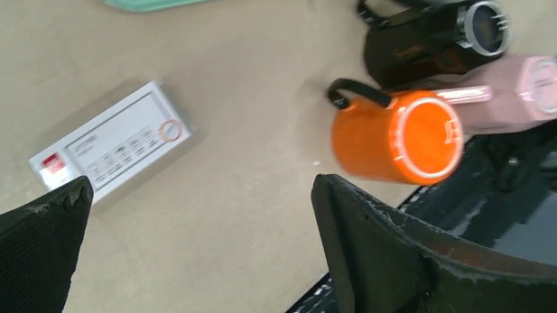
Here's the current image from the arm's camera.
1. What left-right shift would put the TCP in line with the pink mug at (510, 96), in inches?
That's 10.1 inches right.
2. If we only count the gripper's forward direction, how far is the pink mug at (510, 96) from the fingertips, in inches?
Around 6.4 inches forward.
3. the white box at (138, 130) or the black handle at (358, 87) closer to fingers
Closer one's the white box.
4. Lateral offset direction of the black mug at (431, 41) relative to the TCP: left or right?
I'm going with right.
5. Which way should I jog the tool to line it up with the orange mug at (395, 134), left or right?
From what I can see, right.
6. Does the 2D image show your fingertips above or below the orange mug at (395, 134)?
The fingertips appear below the orange mug at (395, 134) in the 2D image.
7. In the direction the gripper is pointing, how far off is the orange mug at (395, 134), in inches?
Around 4.9 inches to go.
